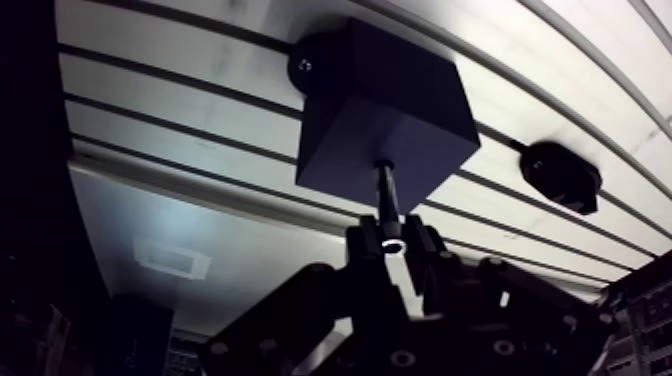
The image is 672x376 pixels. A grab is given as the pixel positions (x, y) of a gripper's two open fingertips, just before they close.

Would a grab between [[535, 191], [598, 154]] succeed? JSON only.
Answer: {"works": true}

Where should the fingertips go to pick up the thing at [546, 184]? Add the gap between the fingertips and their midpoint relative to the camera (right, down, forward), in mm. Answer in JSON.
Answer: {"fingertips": [[536, 195], [591, 148]], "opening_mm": 72, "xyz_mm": [208, -16, 283]}

